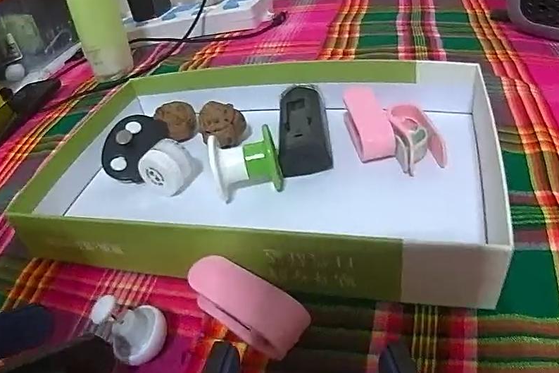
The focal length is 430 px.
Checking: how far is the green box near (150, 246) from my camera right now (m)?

0.175 meters

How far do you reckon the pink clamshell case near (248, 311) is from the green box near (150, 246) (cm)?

5.8 centimeters

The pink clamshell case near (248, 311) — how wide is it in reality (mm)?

22 millimeters

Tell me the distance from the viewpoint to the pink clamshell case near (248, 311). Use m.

0.147 meters

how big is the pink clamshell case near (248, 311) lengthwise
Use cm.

4.9 centimeters

